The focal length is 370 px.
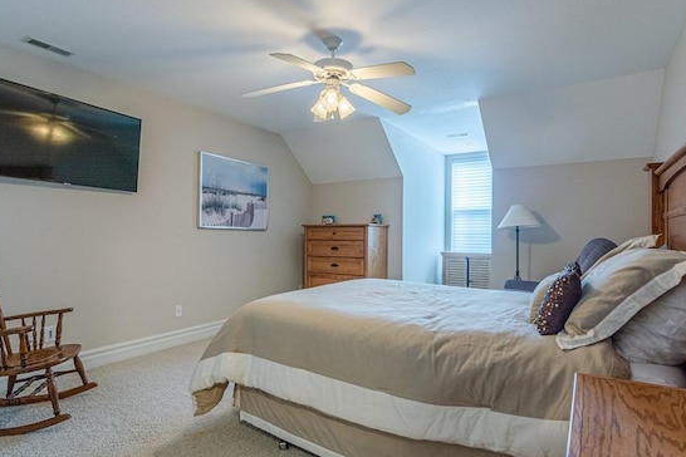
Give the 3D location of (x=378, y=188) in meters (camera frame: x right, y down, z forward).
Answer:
(0.48, -0.52, 4.89)

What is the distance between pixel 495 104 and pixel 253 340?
307 cm

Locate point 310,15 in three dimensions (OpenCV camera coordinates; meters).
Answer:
(-0.18, -1.23, 2.19)

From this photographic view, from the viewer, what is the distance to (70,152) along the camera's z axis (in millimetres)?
2844

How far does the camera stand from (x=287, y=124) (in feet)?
14.6

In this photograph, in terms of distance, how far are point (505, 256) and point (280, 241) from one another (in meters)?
2.78

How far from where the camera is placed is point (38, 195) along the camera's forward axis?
2.77 m

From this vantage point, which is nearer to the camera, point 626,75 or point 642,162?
point 626,75

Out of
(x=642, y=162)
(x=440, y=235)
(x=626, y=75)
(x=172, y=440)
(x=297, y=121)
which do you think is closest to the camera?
(x=172, y=440)

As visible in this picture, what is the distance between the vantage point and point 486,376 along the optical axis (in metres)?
1.27

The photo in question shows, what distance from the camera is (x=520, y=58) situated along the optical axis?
2.68 meters

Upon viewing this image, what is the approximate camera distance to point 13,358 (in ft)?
7.23

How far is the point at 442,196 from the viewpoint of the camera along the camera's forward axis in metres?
5.64

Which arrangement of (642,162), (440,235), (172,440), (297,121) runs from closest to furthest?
(172,440) → (642,162) → (297,121) → (440,235)

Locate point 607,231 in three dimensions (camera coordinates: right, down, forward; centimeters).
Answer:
(261, 4, 355)

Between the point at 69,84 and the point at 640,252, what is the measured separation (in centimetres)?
379

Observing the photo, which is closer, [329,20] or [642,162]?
[329,20]

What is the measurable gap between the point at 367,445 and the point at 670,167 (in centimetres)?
199

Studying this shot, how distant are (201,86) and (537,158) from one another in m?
3.37

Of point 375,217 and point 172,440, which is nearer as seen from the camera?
point 172,440

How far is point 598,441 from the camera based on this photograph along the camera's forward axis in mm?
605

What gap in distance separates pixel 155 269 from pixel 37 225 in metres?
0.96

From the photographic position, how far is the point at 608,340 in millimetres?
1208
